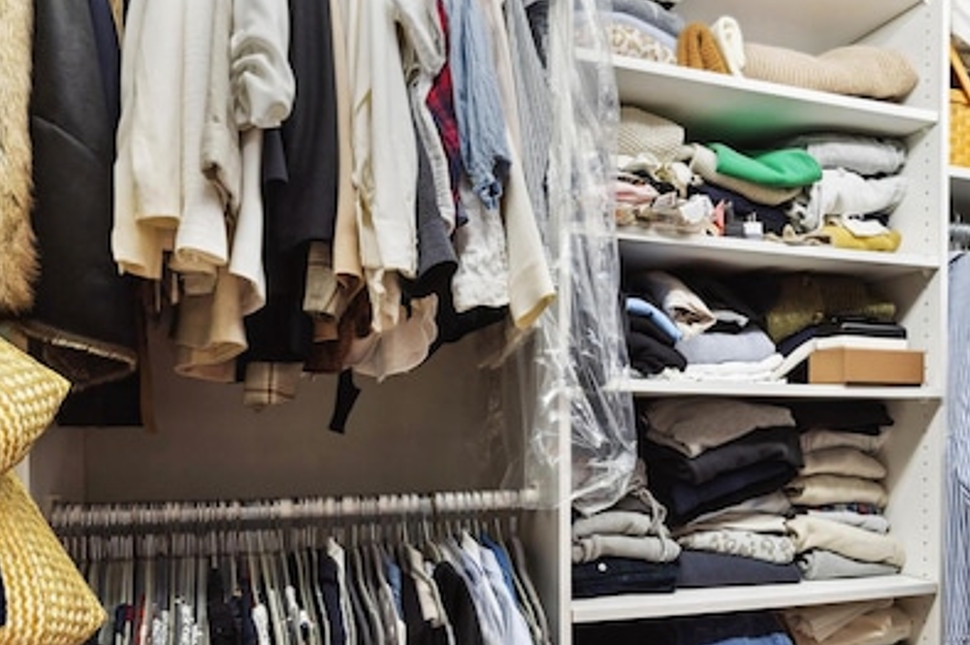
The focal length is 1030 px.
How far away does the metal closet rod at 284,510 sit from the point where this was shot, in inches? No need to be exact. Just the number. 61
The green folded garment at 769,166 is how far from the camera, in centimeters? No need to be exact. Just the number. 191
